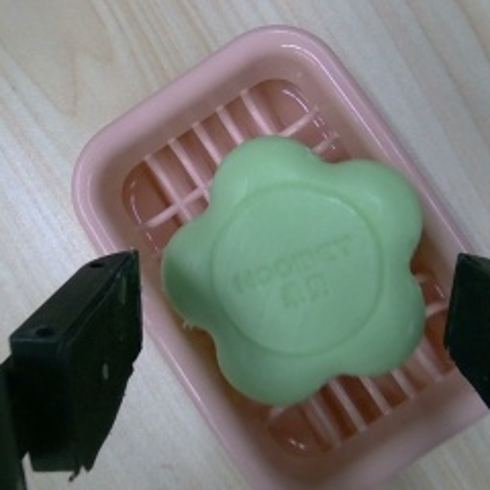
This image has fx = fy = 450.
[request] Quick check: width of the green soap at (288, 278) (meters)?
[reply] 0.057 meters
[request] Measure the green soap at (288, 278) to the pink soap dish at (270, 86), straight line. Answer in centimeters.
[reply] 6.3 centimeters
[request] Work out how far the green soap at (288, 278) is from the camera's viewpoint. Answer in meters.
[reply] 0.099 meters
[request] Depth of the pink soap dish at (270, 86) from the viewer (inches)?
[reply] 5.1 inches
